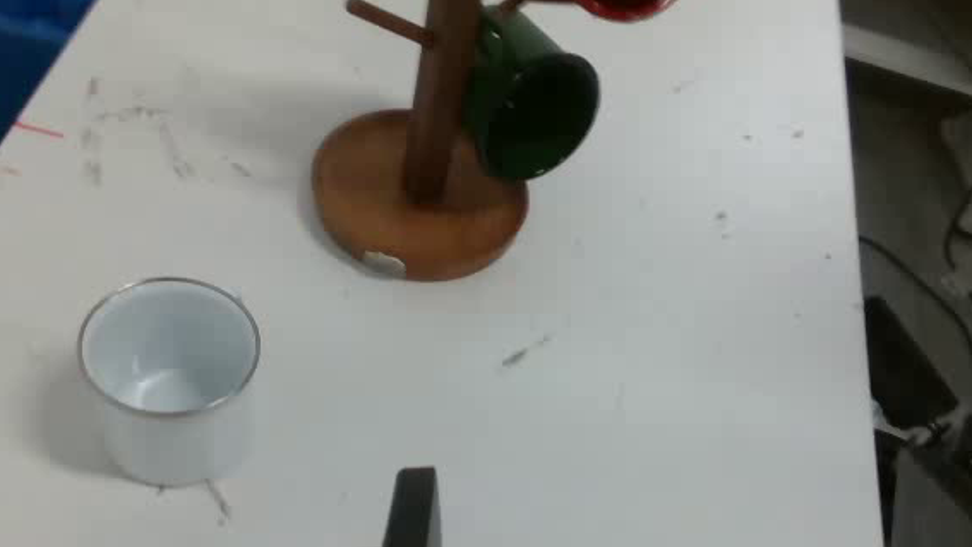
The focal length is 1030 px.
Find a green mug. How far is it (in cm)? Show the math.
Position in the image: (532, 98)
Edges: (517, 178), (545, 35)
Size in the image = √((545 - 517)² + (178 - 35)²) = 146 px
Physical size ≈ 9.2 cm
Depth = focal length · physical size / size in the image = 1030 · 9.2 / 146 = 64.9 cm
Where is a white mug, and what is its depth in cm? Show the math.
Position in the image: (170, 343)
Edges: (169, 278), (169, 486)
Size in the image = 486 - 278 = 208 px
Physical size ≈ 10.8 cm
Depth = focal length · physical size / size in the image = 1030 · 10.8 / 208 = 53.5 cm
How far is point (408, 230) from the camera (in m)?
0.676
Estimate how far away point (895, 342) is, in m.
1.379
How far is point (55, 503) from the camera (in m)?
0.530
